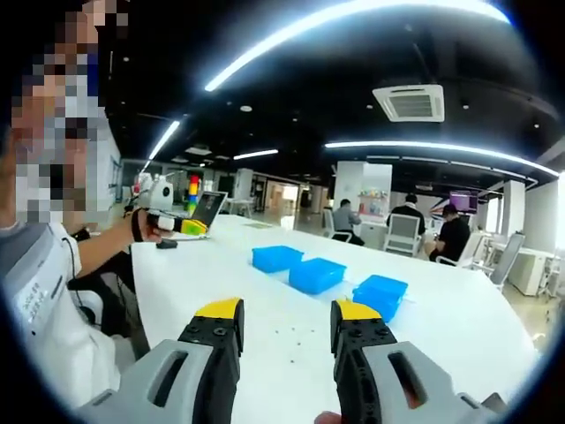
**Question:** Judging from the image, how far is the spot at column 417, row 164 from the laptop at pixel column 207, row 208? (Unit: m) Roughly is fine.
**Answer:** 5.5

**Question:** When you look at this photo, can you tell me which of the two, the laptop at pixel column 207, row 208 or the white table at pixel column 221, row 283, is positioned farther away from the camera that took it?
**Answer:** laptop

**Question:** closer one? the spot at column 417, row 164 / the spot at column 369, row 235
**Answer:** spot at column 369, row 235

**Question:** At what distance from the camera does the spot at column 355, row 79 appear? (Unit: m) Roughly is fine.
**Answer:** 1.8

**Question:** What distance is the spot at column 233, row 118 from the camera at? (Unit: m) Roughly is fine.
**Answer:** 3.5

